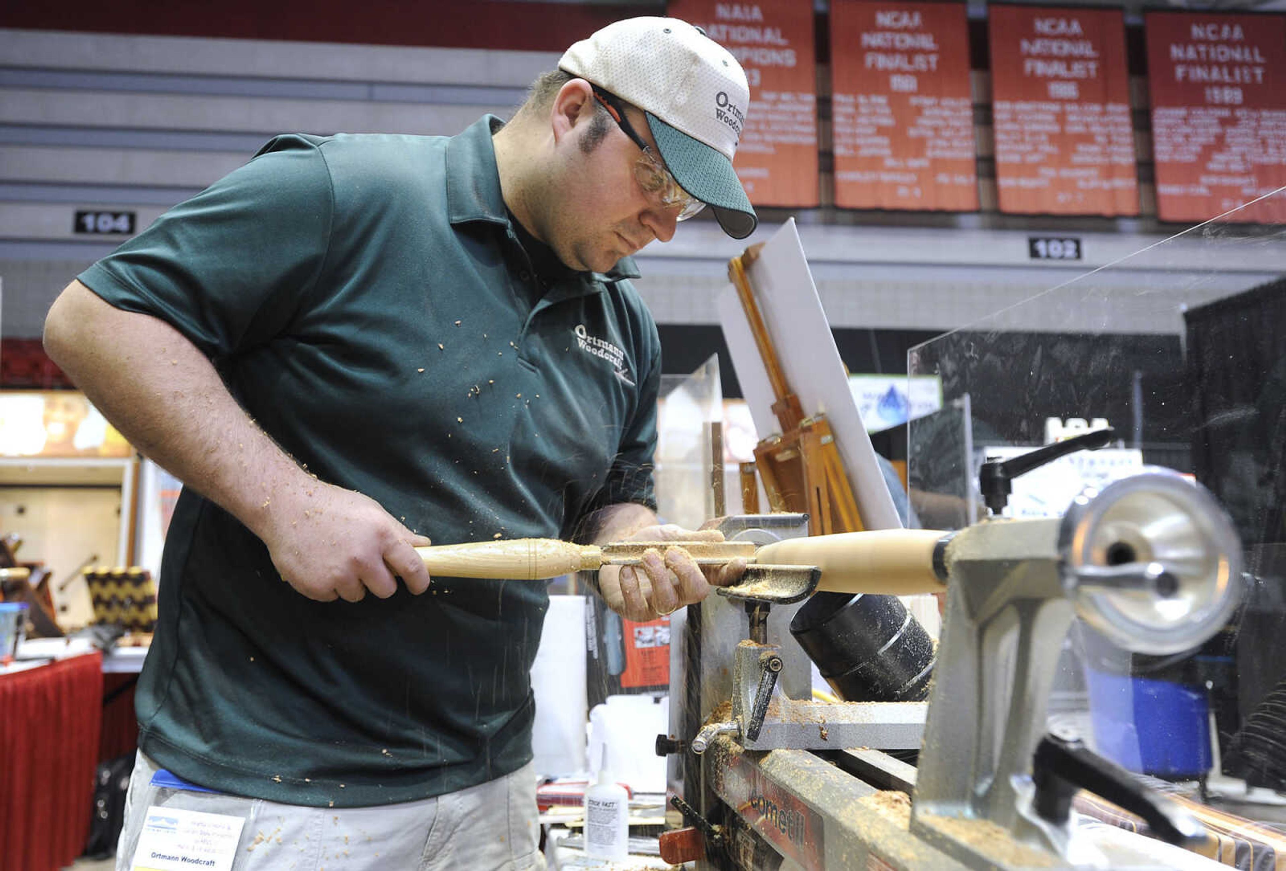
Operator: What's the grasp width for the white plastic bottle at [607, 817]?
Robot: Roughly 0.06 metres.
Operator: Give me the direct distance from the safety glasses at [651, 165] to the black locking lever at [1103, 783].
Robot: Roughly 0.86 metres.
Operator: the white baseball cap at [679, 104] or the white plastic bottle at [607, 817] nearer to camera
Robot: The white baseball cap.
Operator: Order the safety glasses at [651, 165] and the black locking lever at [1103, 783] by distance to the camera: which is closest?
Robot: The black locking lever.
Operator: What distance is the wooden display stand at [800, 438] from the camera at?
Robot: Roughly 1.69 metres.
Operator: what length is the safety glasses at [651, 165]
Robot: Roughly 0.19 metres.
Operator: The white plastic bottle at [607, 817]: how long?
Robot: Roughly 0.17 metres.
